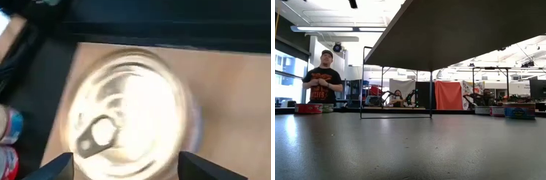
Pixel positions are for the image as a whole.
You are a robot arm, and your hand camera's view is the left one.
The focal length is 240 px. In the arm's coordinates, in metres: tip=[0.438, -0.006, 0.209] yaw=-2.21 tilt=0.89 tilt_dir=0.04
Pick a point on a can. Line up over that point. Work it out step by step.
Can: pixel (124, 116)
Spot straight below the gripper: (152, 166)
Gap right in the image: about -0.014 m
Gap up in the image: about 0.029 m
Image right, in the arm's axes = (cos(yaw), sin(yaw)) = (cos(-2.21), sin(-2.21)) = (-0.597, -0.803)
Image up, in the arm's axes = (-sin(yaw), cos(yaw)) = (0.803, -0.597)
Move = gap right * image right + gap up * image up = -0.014 * (-0.597, -0.803) + 0.029 * (0.803, -0.597) = (0.032, -0.006) m
Goal = tip + move = (0.438, -0.006) + (0.032, -0.006) = (0.470, -0.012) m
Distance to move = sqrt(0.032^2 + (-0.006)^2) = 0.033 m
Lined up to begin with (within 0.02 m)? 0.033 >= 0.02, so no
